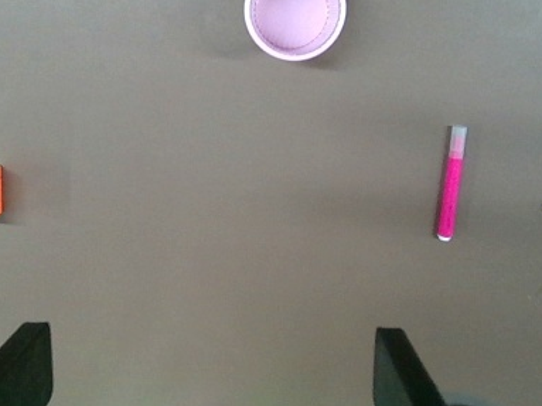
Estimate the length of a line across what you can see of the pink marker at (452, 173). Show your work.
Real size ≈ 13.3 cm
Edges: (444, 241), (458, 124)
Apparent size = √((458 - 444)² + (241 - 124)²) = 118 px
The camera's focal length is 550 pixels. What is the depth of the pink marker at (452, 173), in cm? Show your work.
Distance from the camera = focal length · real size / apparent size = 550 · 13.3 / 118 = 62.0 cm
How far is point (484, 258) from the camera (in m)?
0.636
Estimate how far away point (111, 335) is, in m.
0.680
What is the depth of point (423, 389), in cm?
11.7
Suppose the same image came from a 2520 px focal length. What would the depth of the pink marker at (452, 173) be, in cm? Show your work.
Distance from the camera = focal length · real size / apparent size = 2520 · 13.3 / 118 = 284.0 cm
